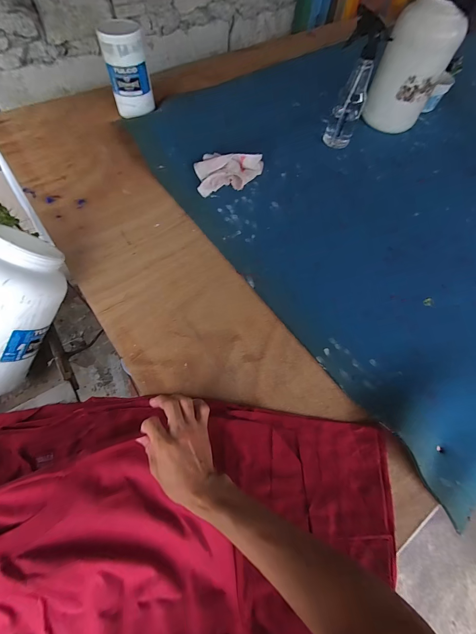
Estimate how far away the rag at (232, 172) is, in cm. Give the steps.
Edges: (195, 174), (263, 162)
Real size ≈ 16.2 cm
Size in the image = √((263 - 195)² + (174 - 162)²) = 69 px
Focal length ≈ 290 px
Distance = focal length × real size / size in the image = 290 × 16.2 / 69 = 68.1 cm
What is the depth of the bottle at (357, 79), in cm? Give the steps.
Edges: (375, 13), (329, 148)
Real size ≈ 33.0 cm
Size in the image = √((375 - 329)² + (148 - 13)²) = 143 px
Distance = focal length × real size / size in the image = 290 × 33.0 / 143 = 66.9 cm
